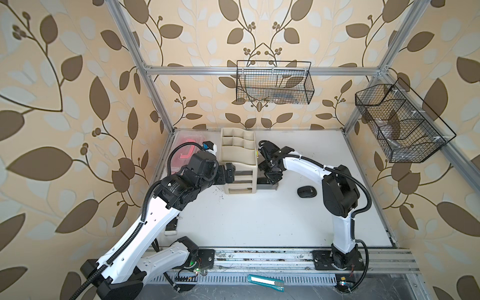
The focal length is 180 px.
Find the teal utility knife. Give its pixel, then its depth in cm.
(278, 285), 68.4 cm
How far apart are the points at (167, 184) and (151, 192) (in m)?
0.041
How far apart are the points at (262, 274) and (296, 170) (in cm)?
43.7
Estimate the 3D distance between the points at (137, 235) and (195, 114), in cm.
87.2
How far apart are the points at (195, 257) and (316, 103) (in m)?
0.999
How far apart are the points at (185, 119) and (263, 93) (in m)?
0.564
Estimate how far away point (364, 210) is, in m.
0.505
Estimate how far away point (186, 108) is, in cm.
114.3
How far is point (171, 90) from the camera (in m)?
1.045
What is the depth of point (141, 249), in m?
0.397
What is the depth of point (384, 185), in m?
0.926
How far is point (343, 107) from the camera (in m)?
1.131
